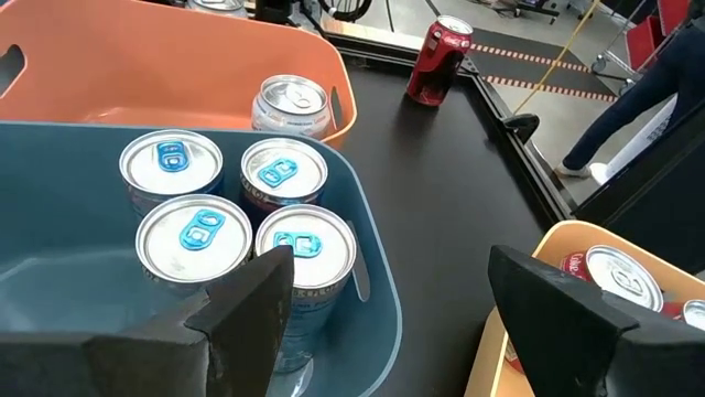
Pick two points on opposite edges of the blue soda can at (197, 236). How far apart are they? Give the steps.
Real size ≈ 5.1 cm
Opposite edges: (143, 268), (241, 211)
Apparent size = √((241 − 143)² + (268 − 211)²) = 113 px
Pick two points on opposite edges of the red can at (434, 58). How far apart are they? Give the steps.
Real size ≈ 5.7 cm
Opposite edges: (420, 51), (456, 69)
Apparent size = √((456 − 420)² + (69 − 51)²) = 40 px
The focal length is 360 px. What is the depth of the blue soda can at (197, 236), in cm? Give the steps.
Depth = focal length × real size / apparent size = 360 × 5.1 / 113 = 16.2 cm
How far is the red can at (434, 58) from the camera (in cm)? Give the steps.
Depth = focal length × real size / apparent size = 360 × 5.7 / 40 = 51.3 cm
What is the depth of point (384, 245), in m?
0.375
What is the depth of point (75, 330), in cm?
24.9
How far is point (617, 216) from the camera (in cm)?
116.7
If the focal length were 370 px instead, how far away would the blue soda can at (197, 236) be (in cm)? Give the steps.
Depth = focal length × real size / apparent size = 370 × 5.1 / 113 = 16.7 cm
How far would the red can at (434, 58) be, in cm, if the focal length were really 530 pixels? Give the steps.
Depth = focal length × real size / apparent size = 530 × 5.7 / 40 = 75.5 cm
